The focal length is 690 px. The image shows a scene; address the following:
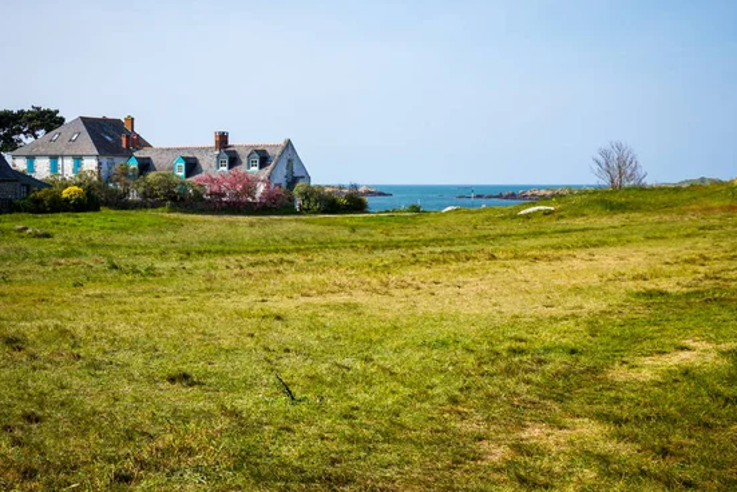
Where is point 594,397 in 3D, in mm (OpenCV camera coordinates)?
(2952, 1982, 8939)

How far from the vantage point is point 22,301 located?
15.8m

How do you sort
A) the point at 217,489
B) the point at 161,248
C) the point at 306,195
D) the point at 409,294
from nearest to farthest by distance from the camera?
the point at 217,489, the point at 409,294, the point at 161,248, the point at 306,195

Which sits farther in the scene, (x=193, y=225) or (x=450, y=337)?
(x=193, y=225)

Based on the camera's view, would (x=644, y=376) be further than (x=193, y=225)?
No

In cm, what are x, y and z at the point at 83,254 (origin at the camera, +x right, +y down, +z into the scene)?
(-1070, 33, 2586)

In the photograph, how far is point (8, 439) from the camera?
7.23m

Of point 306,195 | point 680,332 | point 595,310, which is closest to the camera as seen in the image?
point 680,332

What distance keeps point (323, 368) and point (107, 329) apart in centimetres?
477

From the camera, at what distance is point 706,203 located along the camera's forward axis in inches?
1527

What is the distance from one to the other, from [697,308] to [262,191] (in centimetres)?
5615

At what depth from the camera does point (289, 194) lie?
72.4 metres

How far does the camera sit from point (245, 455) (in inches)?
279

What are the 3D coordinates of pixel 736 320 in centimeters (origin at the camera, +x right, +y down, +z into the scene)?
(673, 136, 1251)

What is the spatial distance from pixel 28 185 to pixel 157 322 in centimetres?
5165

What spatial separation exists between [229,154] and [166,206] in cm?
1940

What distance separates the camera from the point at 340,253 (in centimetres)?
2750

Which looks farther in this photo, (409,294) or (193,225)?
(193,225)

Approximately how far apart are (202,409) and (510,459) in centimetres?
373

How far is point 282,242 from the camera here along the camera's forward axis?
3154 cm

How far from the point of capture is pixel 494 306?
15096 mm

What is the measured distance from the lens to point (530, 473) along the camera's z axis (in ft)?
22.0

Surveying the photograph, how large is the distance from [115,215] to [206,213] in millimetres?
22126
